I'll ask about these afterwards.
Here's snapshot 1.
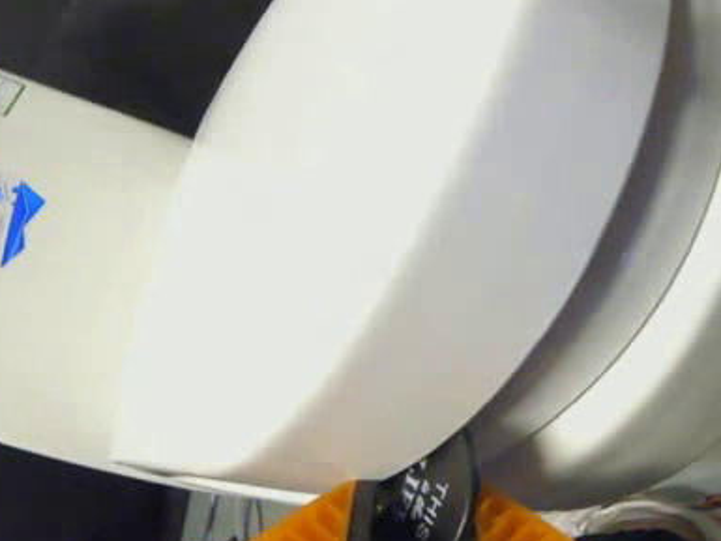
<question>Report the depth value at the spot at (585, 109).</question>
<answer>3 inches.</answer>
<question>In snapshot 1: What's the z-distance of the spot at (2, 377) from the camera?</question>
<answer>16 inches.</answer>
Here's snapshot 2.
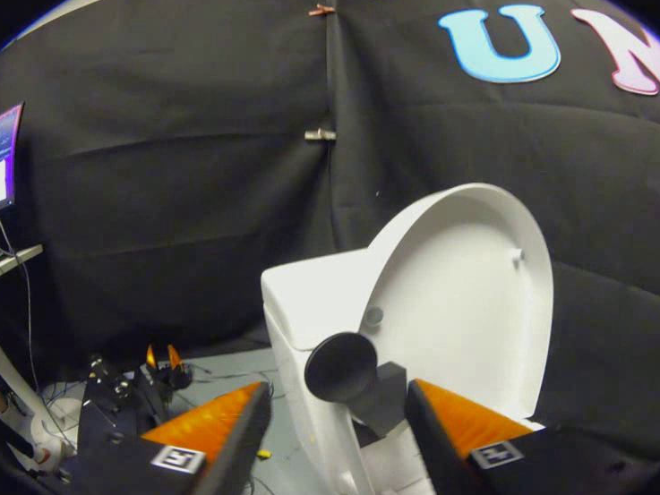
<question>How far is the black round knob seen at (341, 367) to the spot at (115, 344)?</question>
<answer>47 inches.</answer>
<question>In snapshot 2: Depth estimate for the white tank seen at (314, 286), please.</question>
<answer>9 inches.</answer>
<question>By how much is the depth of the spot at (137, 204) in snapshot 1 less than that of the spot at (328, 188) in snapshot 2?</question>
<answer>23 inches.</answer>
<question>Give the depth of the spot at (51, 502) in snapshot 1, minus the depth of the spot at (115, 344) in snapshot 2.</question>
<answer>9 inches.</answer>
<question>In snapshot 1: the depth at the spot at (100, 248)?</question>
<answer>19 inches.</answer>
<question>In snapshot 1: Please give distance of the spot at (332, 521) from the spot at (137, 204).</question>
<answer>18 inches.</answer>
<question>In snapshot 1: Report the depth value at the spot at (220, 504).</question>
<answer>44 inches.</answer>
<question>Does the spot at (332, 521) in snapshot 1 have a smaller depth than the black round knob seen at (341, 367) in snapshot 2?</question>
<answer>Yes.</answer>
